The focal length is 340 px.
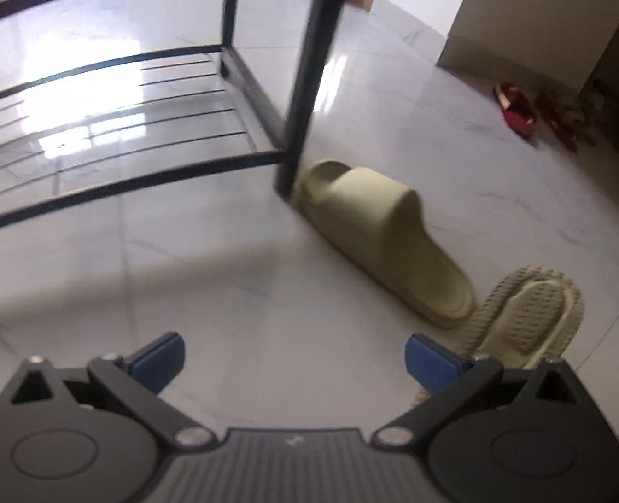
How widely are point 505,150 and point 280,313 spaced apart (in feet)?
2.056

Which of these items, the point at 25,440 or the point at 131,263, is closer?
the point at 25,440

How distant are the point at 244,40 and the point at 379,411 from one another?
74.7cm

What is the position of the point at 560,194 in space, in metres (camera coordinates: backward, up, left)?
(-0.619, 0.134, -0.574)

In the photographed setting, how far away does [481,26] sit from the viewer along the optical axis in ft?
2.402

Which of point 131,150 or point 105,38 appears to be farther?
point 105,38

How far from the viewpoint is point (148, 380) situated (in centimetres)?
10.1

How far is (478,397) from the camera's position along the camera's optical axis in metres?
0.075

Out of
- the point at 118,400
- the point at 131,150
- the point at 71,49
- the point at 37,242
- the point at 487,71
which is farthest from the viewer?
the point at 487,71

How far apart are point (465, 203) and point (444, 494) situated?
0.507m

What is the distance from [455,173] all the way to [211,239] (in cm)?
40.6

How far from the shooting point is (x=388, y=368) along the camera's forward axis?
0.314m

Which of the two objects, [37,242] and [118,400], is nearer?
[118,400]

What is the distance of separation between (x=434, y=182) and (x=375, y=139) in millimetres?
115

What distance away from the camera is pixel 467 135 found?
0.621 m

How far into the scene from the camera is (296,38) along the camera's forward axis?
2.327ft

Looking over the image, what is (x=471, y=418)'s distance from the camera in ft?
0.205

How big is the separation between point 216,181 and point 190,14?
66.9 cm

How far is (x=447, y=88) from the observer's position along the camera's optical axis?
0.745 meters

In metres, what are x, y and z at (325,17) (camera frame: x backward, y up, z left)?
(-0.238, 0.196, -0.016)

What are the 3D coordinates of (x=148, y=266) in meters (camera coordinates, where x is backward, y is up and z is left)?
(-0.316, -0.015, 0.160)

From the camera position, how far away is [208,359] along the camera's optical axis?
0.282 m

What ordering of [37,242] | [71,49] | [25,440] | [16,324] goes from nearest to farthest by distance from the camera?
[25,440] < [16,324] < [37,242] < [71,49]
